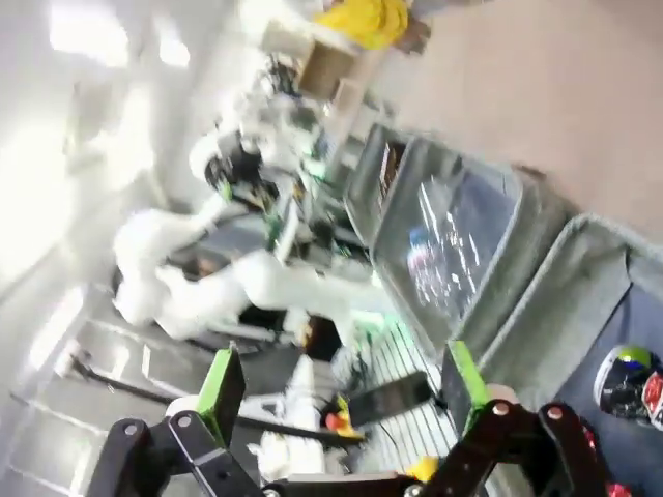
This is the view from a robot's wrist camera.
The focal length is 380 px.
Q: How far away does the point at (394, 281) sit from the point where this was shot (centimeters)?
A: That's 55 cm.
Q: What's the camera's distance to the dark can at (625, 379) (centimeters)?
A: It's 20 cm away.
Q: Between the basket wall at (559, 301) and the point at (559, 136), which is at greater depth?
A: The more distant is the point at (559, 136).
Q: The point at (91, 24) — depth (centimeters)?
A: 178 cm, roughly.
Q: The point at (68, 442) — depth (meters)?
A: 2.05 m, roughly.
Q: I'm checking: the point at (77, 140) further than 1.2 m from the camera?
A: Yep.
